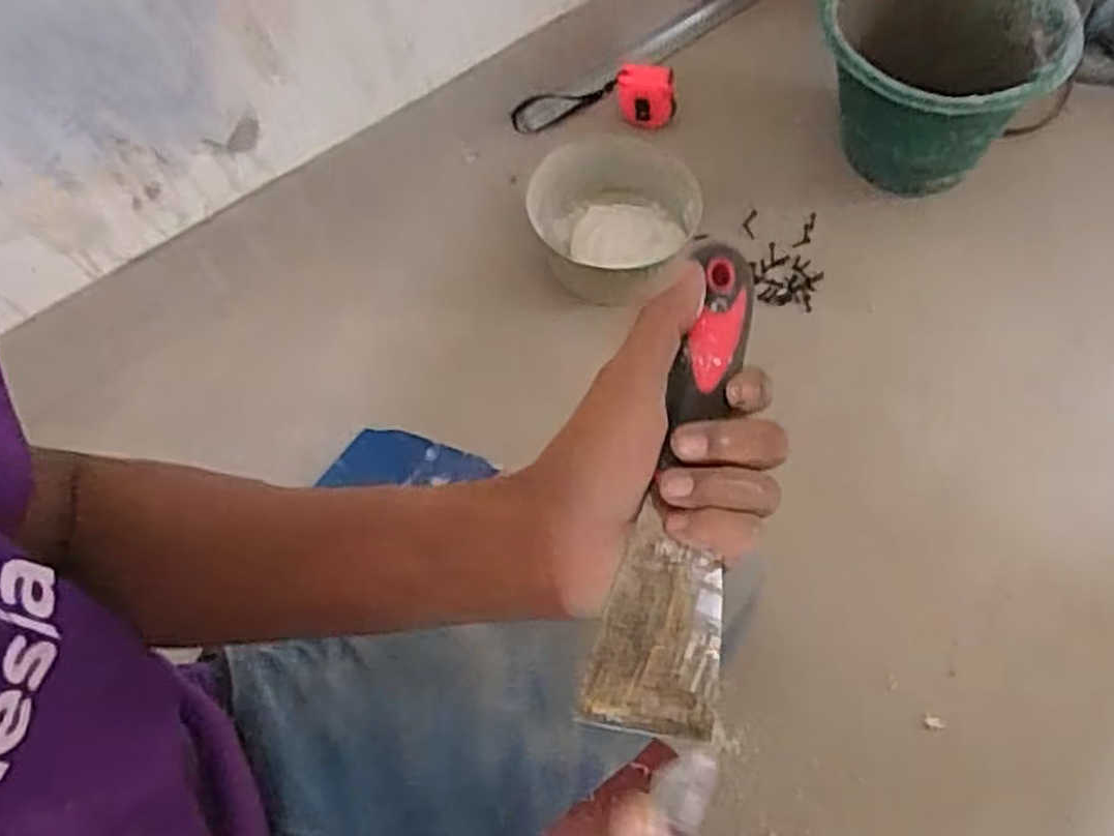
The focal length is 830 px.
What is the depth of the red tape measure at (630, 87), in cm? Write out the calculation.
Opposite edges: (514, 107), (676, 100)
Actual span ≈ 20.5 cm
Span in pixels = √((676 - 514)² + (107 - 100)²) = 162 px
Depth = focal length × actual span / span in pixels = 830 × 20.5 / 162 = 105.0 cm
